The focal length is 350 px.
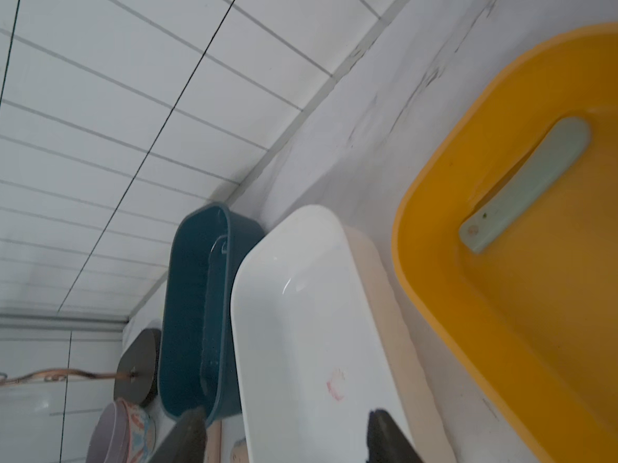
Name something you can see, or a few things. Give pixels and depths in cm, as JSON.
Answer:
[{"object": "yellow box", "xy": [420, 263], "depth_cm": 23.6}]

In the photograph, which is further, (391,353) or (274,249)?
(274,249)

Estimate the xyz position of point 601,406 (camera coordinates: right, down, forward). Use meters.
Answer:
(0.153, 0.086, 0.196)

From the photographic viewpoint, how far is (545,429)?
0.172 metres

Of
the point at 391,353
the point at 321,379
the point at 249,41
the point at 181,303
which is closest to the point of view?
the point at 391,353

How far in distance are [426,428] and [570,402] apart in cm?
7.7

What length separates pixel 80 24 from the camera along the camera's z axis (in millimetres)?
324

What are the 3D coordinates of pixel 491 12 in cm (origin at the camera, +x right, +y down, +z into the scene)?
(14.5, -16.4, 29.1)

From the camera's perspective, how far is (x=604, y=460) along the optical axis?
6.83 inches

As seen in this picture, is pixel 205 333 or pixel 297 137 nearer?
pixel 297 137

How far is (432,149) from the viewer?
30.4cm

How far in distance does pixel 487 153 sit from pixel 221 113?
1.051ft

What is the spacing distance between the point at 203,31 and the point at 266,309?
0.282 metres

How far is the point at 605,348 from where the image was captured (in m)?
0.201

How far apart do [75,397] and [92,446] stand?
184mm

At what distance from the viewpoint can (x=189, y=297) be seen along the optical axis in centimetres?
50.2

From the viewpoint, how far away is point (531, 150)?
0.238 metres

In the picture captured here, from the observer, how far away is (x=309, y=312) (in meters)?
0.371
